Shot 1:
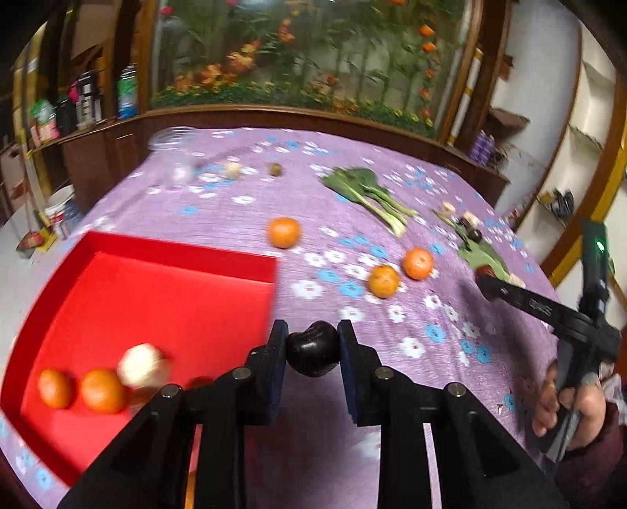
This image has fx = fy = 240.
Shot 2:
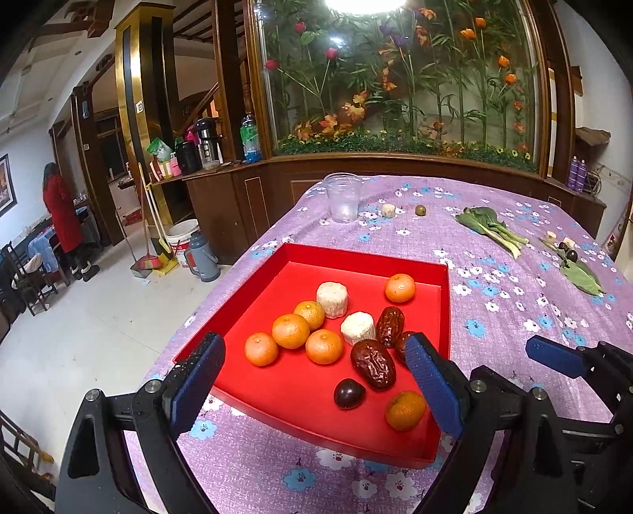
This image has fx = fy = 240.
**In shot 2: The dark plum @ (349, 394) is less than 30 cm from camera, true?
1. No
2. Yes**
2.

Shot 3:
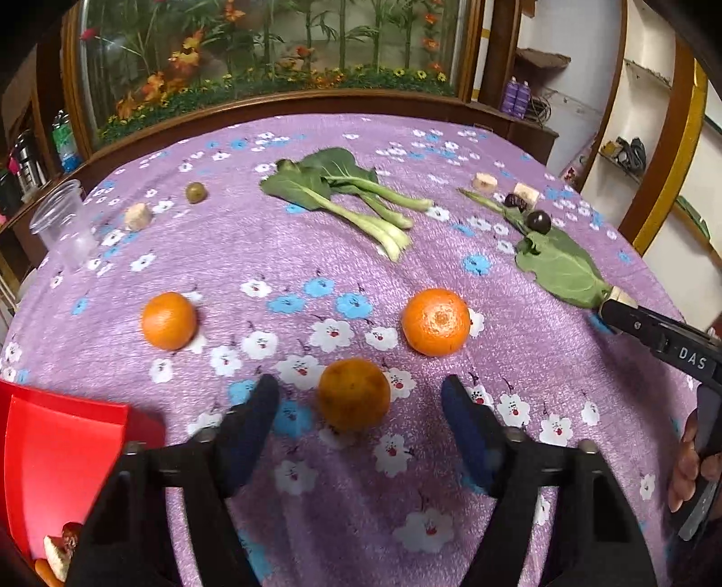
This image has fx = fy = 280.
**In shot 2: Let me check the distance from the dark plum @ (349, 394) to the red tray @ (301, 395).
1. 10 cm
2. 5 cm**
2.

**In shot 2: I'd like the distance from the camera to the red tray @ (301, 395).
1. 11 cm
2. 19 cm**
2.

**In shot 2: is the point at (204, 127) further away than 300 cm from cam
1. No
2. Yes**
1.

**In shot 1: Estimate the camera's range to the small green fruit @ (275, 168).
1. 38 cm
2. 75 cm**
1.

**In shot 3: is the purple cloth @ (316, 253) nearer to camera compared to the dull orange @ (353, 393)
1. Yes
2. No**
2.

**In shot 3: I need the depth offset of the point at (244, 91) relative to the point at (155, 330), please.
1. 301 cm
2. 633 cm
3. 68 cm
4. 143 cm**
3.

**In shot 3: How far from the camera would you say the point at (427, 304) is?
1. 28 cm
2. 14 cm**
2.

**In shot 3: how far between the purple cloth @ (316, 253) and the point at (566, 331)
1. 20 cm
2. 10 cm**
1.

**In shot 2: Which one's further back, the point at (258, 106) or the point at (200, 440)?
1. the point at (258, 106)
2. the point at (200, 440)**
1.

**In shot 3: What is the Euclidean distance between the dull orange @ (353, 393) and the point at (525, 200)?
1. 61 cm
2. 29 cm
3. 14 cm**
2.

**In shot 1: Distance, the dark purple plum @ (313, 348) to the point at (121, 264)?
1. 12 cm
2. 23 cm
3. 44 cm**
2.

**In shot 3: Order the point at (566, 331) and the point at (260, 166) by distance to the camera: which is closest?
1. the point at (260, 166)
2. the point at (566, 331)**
2.

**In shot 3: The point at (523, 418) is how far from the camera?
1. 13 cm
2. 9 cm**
1.

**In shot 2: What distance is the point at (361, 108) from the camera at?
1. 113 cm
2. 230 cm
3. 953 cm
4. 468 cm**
1.

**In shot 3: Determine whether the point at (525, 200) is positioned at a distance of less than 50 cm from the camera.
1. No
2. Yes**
2.

